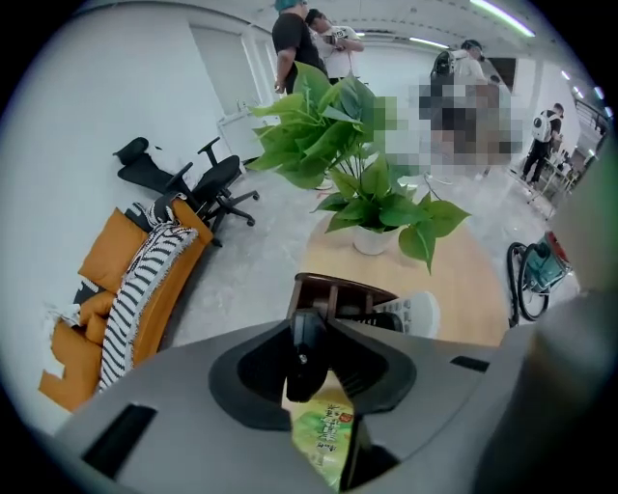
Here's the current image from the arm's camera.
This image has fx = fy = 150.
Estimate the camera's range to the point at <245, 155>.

Depth: 175.7 cm.

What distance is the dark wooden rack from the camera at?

That's 17.3 cm.

